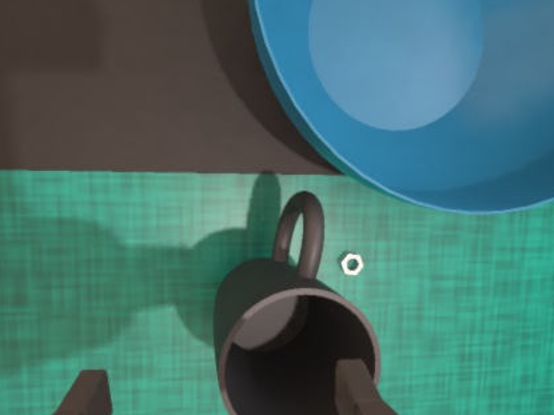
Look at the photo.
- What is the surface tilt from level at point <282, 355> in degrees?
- 85 degrees
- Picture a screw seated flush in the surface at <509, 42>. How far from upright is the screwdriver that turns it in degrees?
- 38 degrees
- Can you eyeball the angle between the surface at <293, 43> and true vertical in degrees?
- 49 degrees
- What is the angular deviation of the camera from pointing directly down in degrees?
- 13 degrees
